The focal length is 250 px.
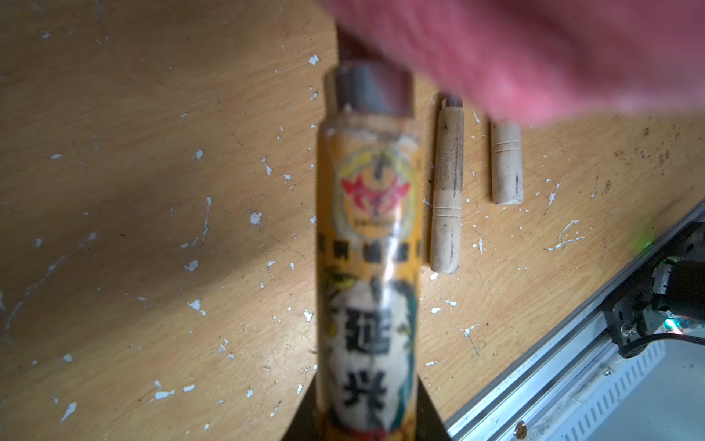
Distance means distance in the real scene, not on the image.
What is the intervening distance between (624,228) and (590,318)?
110 millimetres

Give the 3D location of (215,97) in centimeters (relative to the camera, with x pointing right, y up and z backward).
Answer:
(-9.8, 7.9, -16.6)

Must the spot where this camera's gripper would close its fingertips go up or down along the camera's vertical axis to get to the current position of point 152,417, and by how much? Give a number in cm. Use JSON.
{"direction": "down", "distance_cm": 7.1}

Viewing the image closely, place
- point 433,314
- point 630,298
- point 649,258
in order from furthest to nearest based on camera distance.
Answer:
point 649,258 > point 630,298 > point 433,314

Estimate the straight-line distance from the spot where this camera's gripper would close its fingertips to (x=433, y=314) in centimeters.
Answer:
14.6

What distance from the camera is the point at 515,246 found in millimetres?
247

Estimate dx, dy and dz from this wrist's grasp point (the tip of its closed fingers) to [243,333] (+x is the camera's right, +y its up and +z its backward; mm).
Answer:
(-85, -24, -83)

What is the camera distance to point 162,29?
6.14 inches

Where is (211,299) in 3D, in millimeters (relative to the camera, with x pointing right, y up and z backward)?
(-104, -50, -172)

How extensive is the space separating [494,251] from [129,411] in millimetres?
306

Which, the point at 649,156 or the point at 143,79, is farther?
the point at 649,156

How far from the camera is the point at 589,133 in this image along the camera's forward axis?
0.886 feet

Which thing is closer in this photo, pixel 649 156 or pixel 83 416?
pixel 83 416

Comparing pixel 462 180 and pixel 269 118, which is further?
pixel 462 180

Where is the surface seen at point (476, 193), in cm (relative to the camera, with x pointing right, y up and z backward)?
(10.7, 2.6, -23.0)

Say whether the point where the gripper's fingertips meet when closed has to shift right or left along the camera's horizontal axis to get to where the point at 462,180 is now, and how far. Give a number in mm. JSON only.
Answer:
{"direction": "right", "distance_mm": 81}

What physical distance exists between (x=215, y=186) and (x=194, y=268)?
5.4 centimetres

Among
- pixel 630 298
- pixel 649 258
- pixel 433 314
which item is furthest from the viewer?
pixel 649 258

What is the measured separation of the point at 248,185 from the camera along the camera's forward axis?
0.174 m

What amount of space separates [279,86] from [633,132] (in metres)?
0.397

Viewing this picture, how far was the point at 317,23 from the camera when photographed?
183mm

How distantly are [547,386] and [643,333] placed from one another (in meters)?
0.134

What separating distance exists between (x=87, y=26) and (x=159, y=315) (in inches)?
6.66

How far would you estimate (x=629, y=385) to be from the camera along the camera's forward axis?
11.79 inches

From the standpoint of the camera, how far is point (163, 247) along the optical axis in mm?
162

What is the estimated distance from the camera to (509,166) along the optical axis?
8.39 inches

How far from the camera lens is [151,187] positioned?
0.158m
